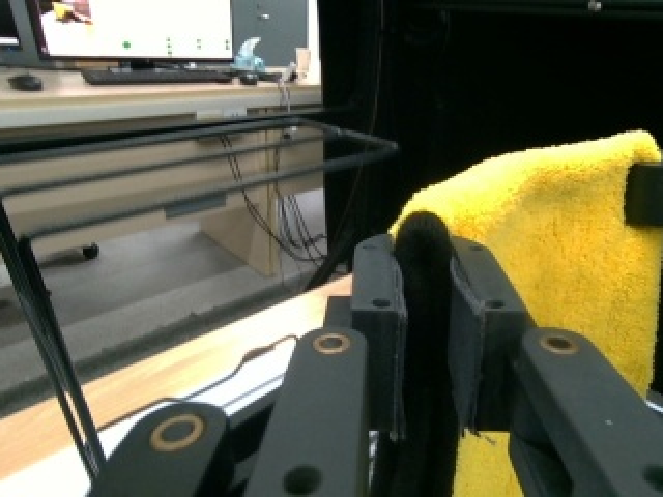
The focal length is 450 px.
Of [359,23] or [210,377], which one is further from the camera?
[359,23]

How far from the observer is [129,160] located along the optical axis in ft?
4.545

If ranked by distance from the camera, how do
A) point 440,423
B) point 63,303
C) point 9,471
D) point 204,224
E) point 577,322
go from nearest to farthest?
point 440,423, point 577,322, point 9,471, point 63,303, point 204,224

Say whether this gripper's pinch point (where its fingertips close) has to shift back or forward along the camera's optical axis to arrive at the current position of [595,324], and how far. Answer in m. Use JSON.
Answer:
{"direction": "forward", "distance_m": 0.063}

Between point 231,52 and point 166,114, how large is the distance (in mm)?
519

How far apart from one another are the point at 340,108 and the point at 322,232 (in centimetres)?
75.5

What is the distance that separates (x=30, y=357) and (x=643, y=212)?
1659mm

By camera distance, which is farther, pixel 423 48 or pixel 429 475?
pixel 423 48

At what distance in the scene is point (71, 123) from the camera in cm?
120.3

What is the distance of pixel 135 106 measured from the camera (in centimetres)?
128.4

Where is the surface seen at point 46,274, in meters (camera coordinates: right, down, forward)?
(-1.096, 0.100, 1.842)

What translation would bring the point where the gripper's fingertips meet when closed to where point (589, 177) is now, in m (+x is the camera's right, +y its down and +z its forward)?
(0.075, -0.034, 0.046)

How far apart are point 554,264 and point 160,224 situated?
151.4 centimetres

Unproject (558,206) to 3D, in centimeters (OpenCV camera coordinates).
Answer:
(8.3, -1.6, 15.7)

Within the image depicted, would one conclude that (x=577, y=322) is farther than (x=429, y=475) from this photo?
Yes

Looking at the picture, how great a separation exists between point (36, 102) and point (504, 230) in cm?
132.8

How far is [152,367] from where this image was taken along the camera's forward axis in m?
0.513

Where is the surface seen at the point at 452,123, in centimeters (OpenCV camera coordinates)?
(38.1, -39.2, 137.6)

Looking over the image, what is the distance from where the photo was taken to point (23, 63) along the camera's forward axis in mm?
1462

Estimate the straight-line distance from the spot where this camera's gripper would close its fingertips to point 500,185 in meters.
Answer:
0.052

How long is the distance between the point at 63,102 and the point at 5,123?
0.135 meters

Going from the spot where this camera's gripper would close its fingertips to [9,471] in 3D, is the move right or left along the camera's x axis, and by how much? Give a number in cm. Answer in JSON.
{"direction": "left", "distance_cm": 28.5}

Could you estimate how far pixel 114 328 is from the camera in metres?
1.555

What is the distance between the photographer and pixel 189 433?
0.192ft

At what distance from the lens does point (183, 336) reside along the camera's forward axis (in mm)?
1523

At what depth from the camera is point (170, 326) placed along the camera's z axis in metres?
1.565

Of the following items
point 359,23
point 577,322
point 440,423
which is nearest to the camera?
point 440,423
